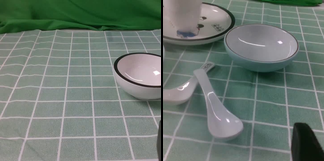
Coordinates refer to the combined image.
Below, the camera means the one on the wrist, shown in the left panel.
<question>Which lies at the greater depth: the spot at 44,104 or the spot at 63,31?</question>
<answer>The spot at 63,31</answer>
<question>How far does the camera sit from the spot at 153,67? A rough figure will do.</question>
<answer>367 mm</answer>
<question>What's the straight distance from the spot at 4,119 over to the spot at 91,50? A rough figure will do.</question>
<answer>268 mm</answer>
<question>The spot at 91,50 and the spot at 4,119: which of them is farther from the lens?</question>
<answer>The spot at 91,50</answer>
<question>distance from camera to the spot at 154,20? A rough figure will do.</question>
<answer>606 mm</answer>
